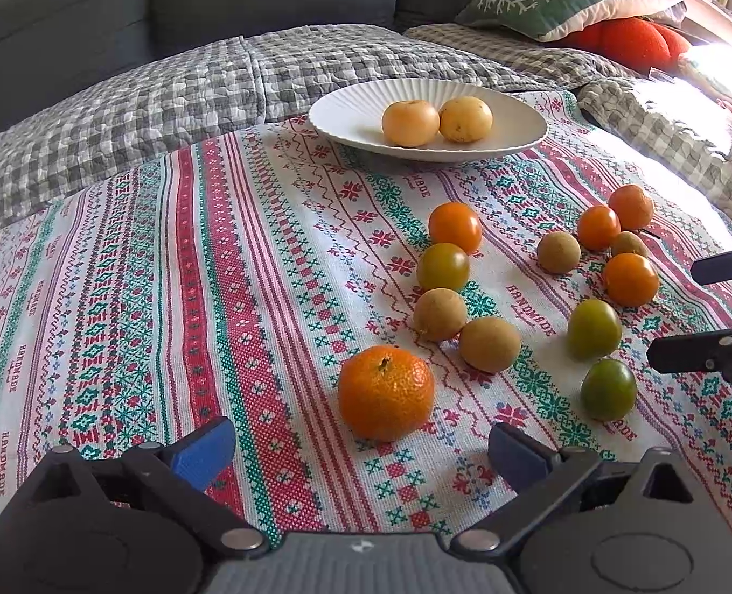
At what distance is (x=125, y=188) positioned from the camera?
0.332 meters

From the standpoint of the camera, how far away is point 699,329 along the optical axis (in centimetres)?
18.1

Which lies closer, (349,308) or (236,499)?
(236,499)

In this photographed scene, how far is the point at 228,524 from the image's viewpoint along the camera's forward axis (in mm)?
61

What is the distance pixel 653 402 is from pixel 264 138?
0.375m

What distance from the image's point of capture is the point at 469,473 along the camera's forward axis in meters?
0.140

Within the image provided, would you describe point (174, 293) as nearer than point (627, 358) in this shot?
No

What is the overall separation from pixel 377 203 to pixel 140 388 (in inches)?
7.81

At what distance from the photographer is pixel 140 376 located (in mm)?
179

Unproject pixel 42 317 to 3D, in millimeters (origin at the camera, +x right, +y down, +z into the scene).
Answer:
(-229, 9, 216)

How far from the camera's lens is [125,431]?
0.521 ft

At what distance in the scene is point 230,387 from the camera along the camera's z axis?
0.175m

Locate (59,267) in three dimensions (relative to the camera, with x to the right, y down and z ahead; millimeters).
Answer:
(-245, -29, 253)

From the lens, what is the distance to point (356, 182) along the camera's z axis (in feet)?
0.959

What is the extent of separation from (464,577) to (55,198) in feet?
1.614

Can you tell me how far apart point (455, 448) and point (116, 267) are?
253mm

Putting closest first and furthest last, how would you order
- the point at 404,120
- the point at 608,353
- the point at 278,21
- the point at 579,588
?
the point at 579,588, the point at 608,353, the point at 404,120, the point at 278,21

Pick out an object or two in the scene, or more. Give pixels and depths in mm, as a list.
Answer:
- cloth [157,284]: 233 mm
- mandarin [386,393]: 140 mm
- checked quilt [131,107]: 370 mm
- green tomato [607,389]: 148 mm
- white ribbed plate [351,105]: 370 mm
